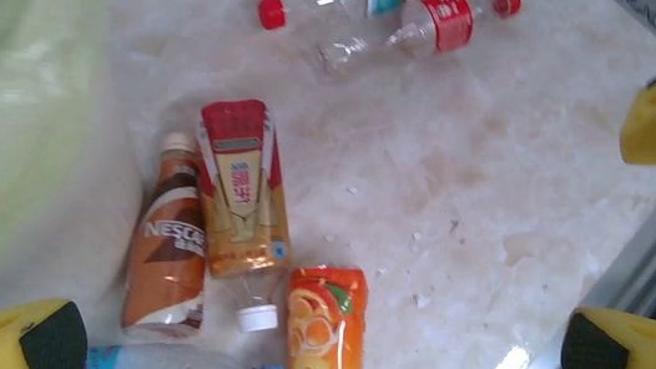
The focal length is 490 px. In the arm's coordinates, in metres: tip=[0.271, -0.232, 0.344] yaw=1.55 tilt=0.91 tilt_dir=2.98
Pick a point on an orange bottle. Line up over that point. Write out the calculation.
Orange bottle: pixel (168, 251)
Where the gripper would land: (248, 367)
Offset right in the image ≈ -0.064 m
Offset up in the image ≈ 0.076 m
Image right, in the arm's axes = (cos(yaw), sin(yaw)) = (cos(1.55), sin(1.55)) = (0.021, 1.000)
Image up, in the arm's axes = (-sin(yaw), cos(yaw)) = (-1.000, 0.021)
Move = offset right · image right + offset up · image up = -0.064 · (0.021, 1.000) + 0.076 · (-1.000, 0.021) = (-0.077, -0.062) m
New position = tip + move = (0.271, -0.232) + (-0.077, -0.062) = (0.194, -0.294) m
Length of the move = √((-0.077)² + (-0.062)²) = 0.099 m
Lined up to begin with (within 0.02 m)? 0.099 ≥ 0.02, so no
